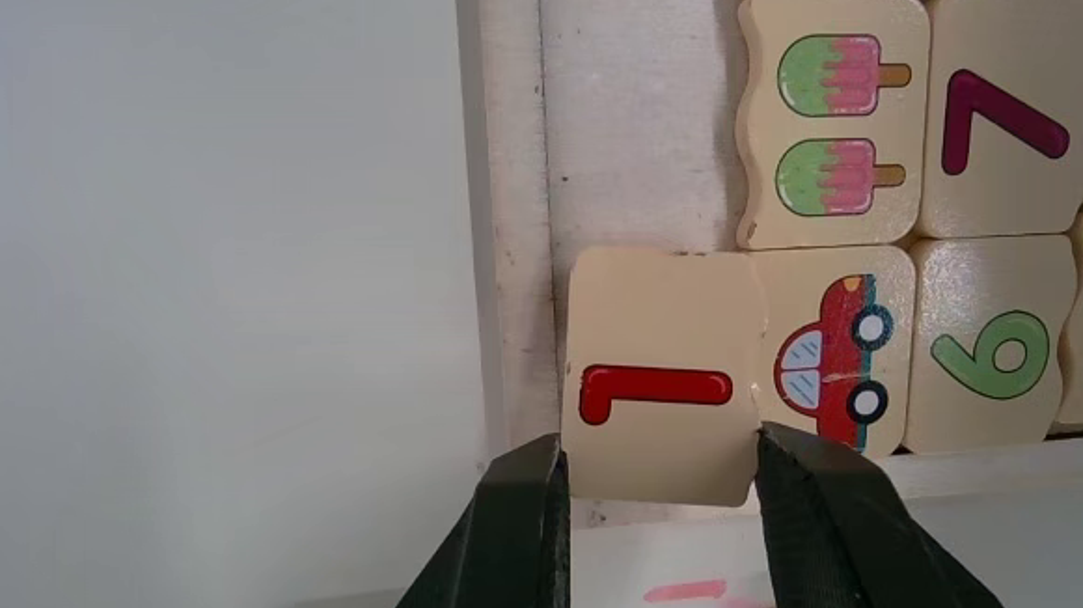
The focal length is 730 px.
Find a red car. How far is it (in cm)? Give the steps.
Position in the image: (822, 362)
Opposite edges: (811, 417), (877, 302)
Span in pixels = √((877 − 811)² + (417 − 302)²) = 133 px
Real span ≈ 2.1 cm
Distance from the camera = focal length × real span ÷ span in pixels = 730 × 2.1 ÷ 133 = 11.5 cm
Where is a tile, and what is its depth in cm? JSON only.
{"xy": [1009, 92], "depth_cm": 10.9}
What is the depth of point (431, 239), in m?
0.105
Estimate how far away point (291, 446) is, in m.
0.110
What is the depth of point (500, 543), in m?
0.071
